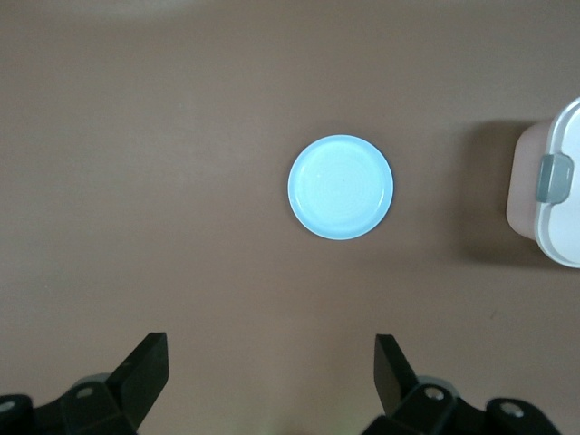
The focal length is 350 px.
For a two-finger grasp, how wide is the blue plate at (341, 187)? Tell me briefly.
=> roughly 0.188 meters
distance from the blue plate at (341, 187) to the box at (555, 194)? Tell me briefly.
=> Approximately 0.315 meters.
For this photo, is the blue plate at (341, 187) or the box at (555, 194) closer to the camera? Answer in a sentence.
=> It looks like the box is nearer.
